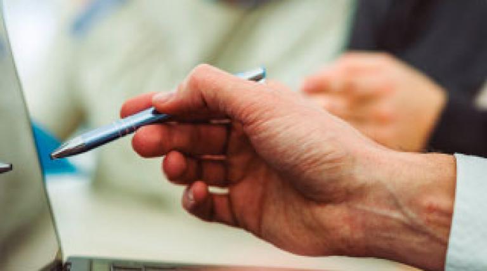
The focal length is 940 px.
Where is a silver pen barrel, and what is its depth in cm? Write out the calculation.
Location: (127, 126)
Edge pixels: (51, 157), (264, 71)
Apparent size = √((264 - 51)² + (157 - 71)²) = 230 px
True size ≈ 13.0 cm
Distance = focal length · true size / apparent size = 940 · 13.0 / 230 = 53.1 cm
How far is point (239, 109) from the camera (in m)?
0.549
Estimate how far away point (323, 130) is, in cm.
56.0
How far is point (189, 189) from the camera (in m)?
0.604
